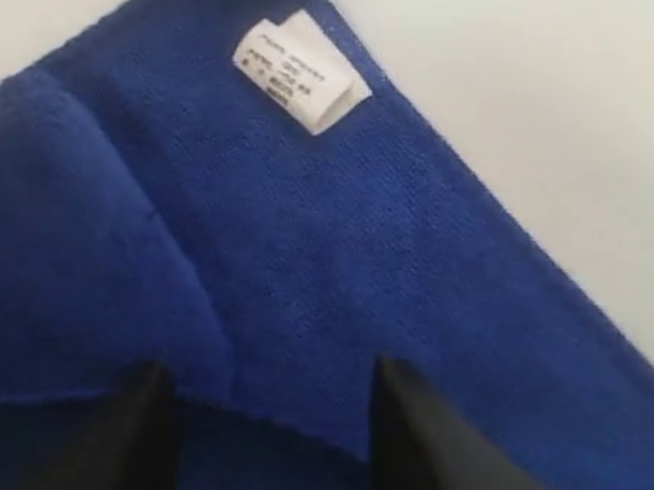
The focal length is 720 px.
- Before I do anything, I need to know how wide the white tag is.
(1) 33 mm (2) 18 mm
- 2
- how long is the white tag actually, not in the image
(1) 13 mm (2) 7 mm (3) 27 mm
- 3
- The towel at (383, 237) to the white tag at (301, 71), how far?
(1) 22 mm (2) 13 mm (3) 38 mm
- 3
